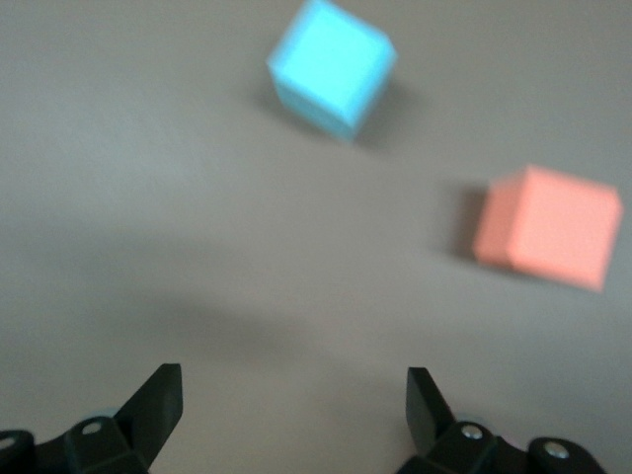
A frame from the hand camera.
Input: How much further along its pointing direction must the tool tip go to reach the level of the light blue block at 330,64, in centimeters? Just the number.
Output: 10.0
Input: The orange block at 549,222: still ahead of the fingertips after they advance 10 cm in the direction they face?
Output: nope
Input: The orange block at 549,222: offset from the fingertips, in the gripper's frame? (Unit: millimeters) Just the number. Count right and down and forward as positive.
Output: 152, -67, 75
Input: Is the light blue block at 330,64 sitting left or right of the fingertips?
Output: right
